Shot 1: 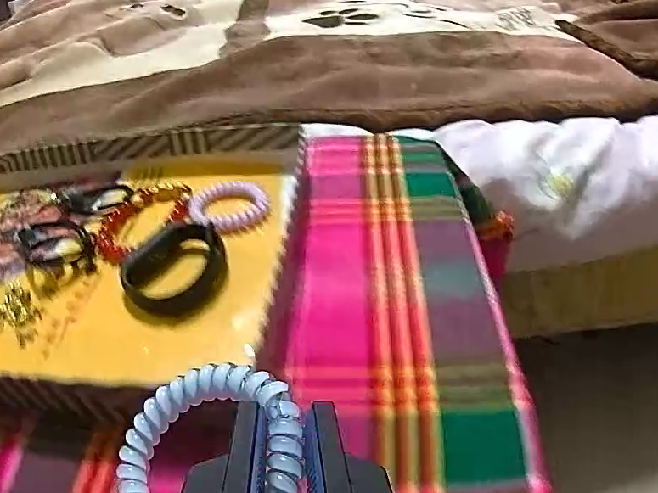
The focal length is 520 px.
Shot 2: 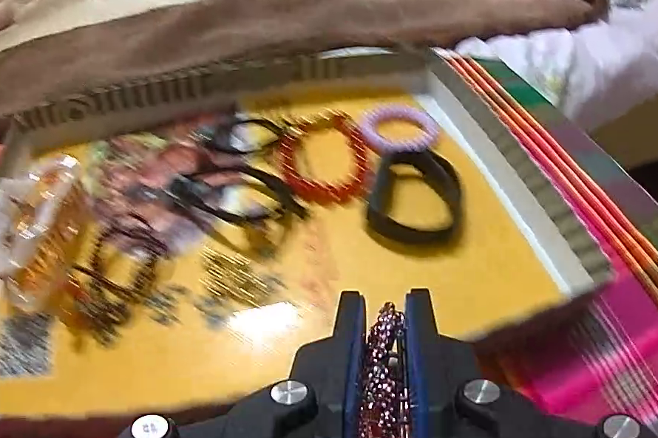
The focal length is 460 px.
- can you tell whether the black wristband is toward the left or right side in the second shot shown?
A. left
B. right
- B. right
